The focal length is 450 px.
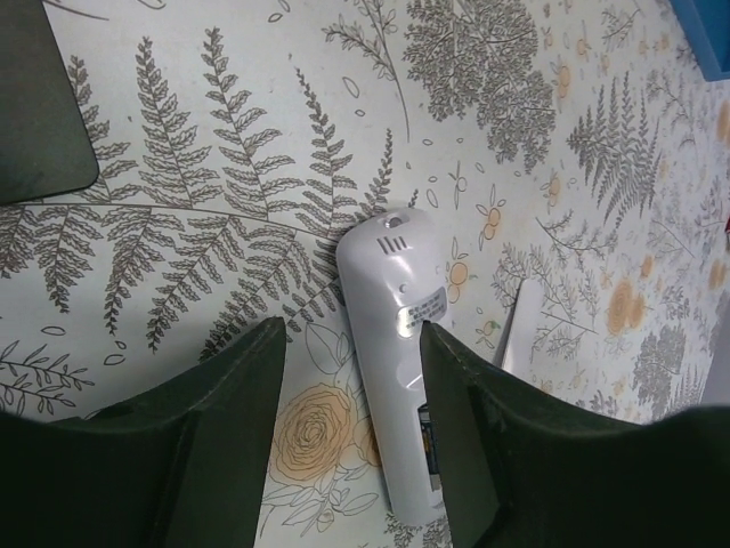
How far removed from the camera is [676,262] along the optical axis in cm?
42.7

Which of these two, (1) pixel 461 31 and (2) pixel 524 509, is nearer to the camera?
(2) pixel 524 509

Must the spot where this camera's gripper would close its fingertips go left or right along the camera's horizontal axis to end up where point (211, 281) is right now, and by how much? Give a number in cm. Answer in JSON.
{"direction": "left", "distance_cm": 4.3}

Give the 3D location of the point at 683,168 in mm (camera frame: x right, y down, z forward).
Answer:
(293, -98, 396)

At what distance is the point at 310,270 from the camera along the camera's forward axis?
159 mm

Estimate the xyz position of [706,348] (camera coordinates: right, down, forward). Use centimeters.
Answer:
(44.4, 8.9, 55.9)

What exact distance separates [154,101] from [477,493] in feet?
0.39

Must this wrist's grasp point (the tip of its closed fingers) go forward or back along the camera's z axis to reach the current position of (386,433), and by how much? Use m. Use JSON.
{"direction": "forward", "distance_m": 0.034}

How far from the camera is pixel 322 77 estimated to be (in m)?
0.15

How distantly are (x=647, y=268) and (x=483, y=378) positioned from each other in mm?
360

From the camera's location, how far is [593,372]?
339mm

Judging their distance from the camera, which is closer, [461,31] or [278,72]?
[278,72]

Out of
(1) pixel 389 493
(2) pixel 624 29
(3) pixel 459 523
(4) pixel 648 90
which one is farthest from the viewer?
(4) pixel 648 90

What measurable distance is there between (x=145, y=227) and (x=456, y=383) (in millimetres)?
91

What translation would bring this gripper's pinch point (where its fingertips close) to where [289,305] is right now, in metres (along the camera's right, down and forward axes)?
(-0.022, -0.009, 0.006)

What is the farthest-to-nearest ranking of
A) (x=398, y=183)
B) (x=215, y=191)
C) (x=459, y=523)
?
(x=398, y=183), (x=215, y=191), (x=459, y=523)

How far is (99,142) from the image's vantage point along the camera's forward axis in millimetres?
112

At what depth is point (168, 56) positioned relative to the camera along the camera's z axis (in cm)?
11.8

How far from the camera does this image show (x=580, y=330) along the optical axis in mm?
310

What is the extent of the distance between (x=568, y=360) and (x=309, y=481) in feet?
0.70

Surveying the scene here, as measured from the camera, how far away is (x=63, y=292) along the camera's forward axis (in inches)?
4.40

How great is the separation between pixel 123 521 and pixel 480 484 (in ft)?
0.18

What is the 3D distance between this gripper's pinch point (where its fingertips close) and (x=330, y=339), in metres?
0.02

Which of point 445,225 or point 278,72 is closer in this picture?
point 278,72

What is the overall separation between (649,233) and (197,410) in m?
0.40

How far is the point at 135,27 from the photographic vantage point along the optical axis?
4.43 inches

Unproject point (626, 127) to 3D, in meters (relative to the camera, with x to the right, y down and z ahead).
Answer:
(0.187, -0.104, 0.306)
